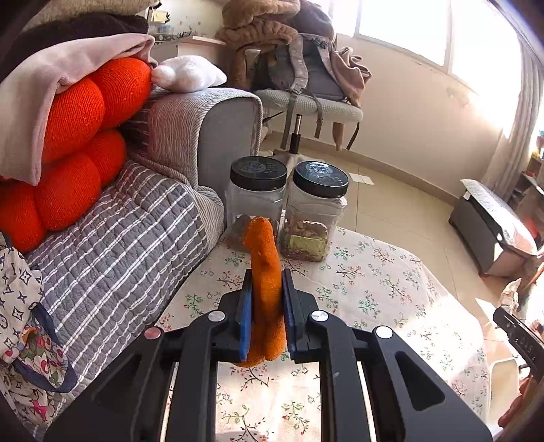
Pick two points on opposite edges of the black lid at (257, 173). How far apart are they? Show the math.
True size ≈ 8.8 cm
Opposite edges: (230, 171), (286, 176)
Size in the image = √((286 - 230)² + (176 - 171)²) = 56 px
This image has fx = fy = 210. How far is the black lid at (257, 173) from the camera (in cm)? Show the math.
Distance from the camera = focal length · true size / size in the image = 210 · 8.8 / 56 = 33.0 cm
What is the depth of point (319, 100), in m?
0.710
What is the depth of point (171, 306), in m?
0.287
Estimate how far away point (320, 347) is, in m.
0.063
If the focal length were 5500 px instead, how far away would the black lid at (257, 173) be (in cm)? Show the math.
Distance from the camera = focal length · true size / size in the image = 5500 · 8.8 / 56 = 864.3 cm
